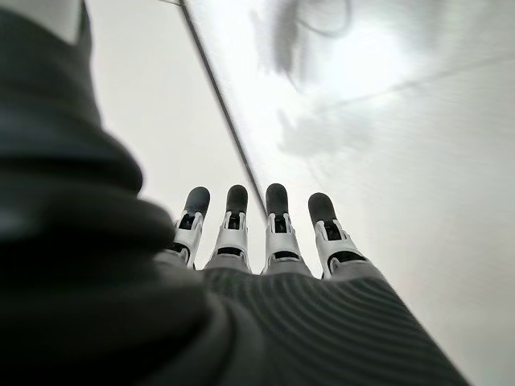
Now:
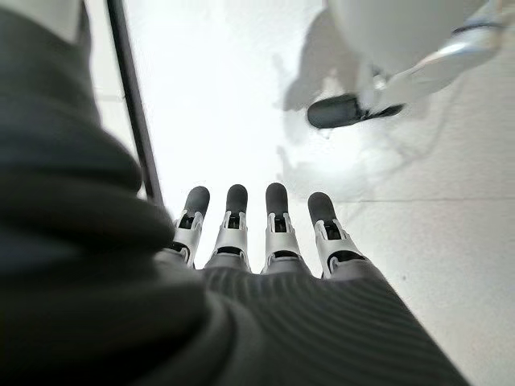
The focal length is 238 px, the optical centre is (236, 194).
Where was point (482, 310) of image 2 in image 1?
out of view
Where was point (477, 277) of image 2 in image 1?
out of view
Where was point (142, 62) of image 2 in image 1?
out of view
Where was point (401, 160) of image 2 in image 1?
out of view
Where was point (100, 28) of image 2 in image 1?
out of view
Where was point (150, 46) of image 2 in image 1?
out of view
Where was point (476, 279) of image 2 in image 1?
out of view
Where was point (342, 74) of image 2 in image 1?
out of view
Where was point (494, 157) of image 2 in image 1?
out of view
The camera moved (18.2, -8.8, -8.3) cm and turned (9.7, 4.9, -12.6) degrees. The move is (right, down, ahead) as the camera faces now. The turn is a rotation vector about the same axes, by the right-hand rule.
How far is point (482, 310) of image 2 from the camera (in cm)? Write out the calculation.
In image 1: out of view, so can't triangulate
Depth by eye: about 54.3 cm
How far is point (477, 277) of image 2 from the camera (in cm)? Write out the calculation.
In image 1: out of view, so can't triangulate
Depth by eye: about 52.9 cm
